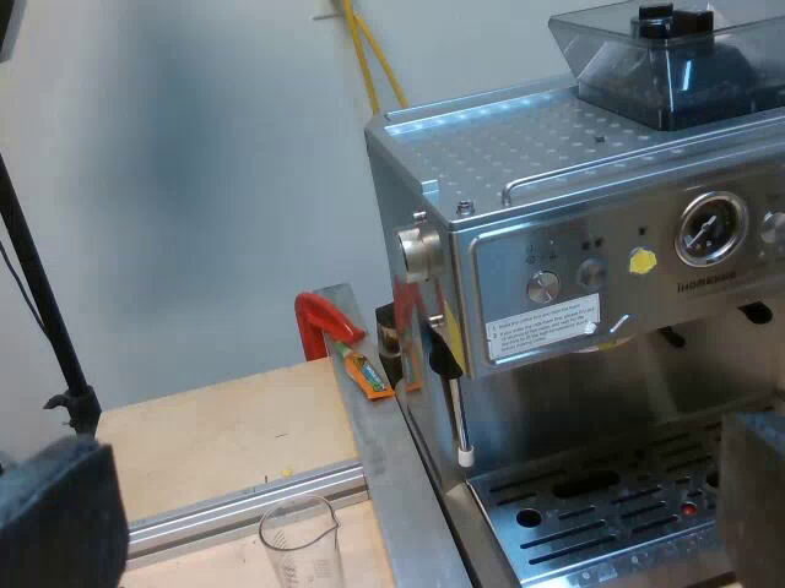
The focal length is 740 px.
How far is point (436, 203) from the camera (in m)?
0.42
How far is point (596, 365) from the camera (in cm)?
59.4
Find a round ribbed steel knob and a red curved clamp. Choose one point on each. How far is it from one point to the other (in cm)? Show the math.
Round ribbed steel knob: pixel (543, 284), depth ≈ 41.5 cm
Red curved clamp: pixel (317, 312), depth ≈ 87.8 cm
Offset in the image plane ≈ 18.1 cm
Depth offset = 87.8 - 41.5 = 46.3 cm
Straight-line distance = sqrt(offset in the image plane^2 + depth offset^2) = sqrt(18.1^2 + 46.3^2) = 49.7 cm
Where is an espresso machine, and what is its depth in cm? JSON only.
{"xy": [584, 223], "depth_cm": 40.4}
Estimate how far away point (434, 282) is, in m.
0.46
